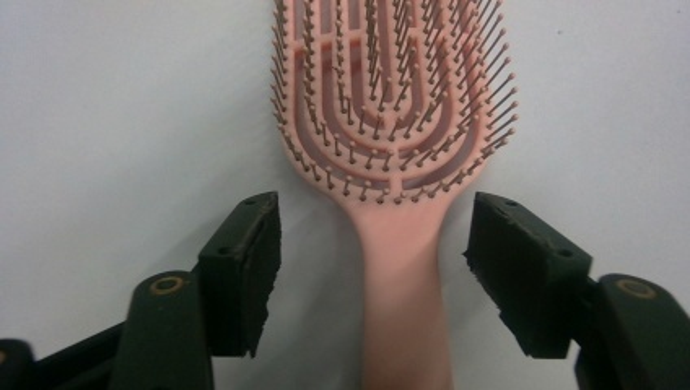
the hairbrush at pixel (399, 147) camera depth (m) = 0.113
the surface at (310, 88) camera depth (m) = 0.117
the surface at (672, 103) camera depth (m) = 0.128
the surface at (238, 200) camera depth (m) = 0.126
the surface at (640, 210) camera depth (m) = 0.123
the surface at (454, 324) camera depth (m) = 0.119
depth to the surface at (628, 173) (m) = 0.125
